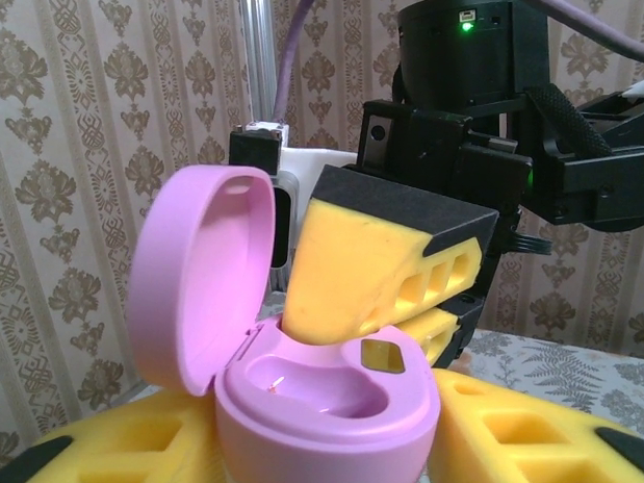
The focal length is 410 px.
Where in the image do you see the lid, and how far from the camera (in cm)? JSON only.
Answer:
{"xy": [201, 272], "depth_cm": 7.6}

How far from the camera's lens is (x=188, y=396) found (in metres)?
0.080

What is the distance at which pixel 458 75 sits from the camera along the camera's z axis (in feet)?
0.625

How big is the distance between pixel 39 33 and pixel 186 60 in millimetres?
221

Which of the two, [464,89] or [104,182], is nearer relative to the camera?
[464,89]

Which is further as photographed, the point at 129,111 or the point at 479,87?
the point at 129,111

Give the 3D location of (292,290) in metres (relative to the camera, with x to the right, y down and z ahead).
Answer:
(-0.007, 0.012, 0.097)

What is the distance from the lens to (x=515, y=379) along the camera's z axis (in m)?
0.554

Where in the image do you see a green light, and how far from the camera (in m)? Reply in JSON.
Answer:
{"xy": [466, 25], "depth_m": 0.185}

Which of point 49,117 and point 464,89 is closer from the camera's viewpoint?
point 464,89

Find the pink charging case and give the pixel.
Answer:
(331,407)

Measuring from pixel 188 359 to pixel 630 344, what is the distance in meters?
0.778

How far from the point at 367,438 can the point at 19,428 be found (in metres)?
0.581

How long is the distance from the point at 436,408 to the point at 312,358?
2.5cm

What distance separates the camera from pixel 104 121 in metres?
0.529

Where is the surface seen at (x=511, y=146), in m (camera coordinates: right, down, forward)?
(0.065, -0.033, 0.137)

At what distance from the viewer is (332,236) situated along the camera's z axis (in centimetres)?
9.8

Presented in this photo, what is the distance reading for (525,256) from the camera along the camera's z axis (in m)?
0.670

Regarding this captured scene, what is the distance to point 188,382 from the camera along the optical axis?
0.214 feet

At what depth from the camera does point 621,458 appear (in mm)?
62
